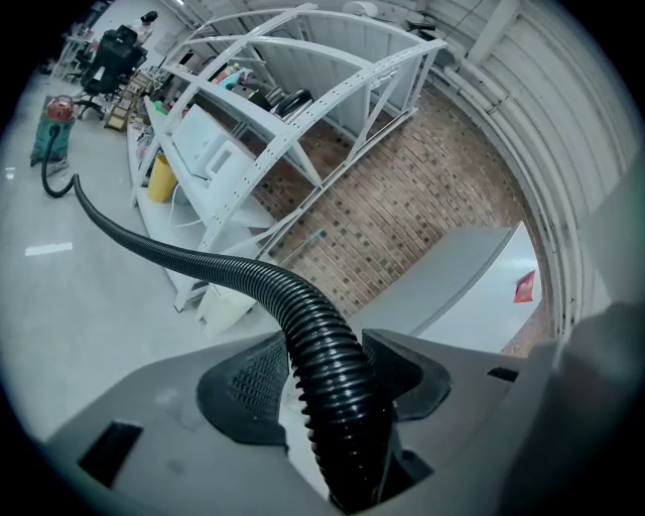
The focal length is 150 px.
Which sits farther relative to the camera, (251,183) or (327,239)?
(327,239)

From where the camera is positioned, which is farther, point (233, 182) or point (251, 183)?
point (233, 182)

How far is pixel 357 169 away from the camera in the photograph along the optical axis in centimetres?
100.9

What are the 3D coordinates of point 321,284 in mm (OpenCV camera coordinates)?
(-37, 213, 1166)

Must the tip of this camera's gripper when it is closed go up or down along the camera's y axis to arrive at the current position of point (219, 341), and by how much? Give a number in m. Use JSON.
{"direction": "down", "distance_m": 0.431}

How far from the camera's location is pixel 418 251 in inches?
40.32

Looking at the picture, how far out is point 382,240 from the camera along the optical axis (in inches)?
41.57

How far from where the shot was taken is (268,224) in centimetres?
90.9

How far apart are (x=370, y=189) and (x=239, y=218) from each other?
0.865 meters

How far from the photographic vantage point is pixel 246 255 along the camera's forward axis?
1.186m

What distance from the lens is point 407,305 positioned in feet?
2.280

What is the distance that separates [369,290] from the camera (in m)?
1.119

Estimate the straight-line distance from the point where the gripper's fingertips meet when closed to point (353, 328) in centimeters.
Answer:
92.5

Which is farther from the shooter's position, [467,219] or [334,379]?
[467,219]

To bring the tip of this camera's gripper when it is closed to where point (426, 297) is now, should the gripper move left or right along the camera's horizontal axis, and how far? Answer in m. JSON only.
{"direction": "right", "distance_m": 0.457}

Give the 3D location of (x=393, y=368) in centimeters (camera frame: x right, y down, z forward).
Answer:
(3.2, 5.4, 6.1)

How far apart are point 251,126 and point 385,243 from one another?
1.482 metres

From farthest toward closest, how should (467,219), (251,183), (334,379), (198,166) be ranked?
(467,219) → (198,166) → (251,183) → (334,379)

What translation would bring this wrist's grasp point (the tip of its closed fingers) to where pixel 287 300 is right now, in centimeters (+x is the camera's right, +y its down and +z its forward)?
(-3.3, -2.6, -1.7)

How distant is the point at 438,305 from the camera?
1.712 ft

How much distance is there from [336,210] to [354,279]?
1.745 feet

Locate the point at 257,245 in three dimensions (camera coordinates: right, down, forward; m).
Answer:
(-0.564, -0.097, 1.175)

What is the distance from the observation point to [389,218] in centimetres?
102.6

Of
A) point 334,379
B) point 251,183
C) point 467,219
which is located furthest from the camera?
point 467,219

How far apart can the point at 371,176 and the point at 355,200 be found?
211 millimetres

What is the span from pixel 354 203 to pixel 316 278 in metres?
0.630

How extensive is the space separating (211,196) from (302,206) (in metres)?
0.573
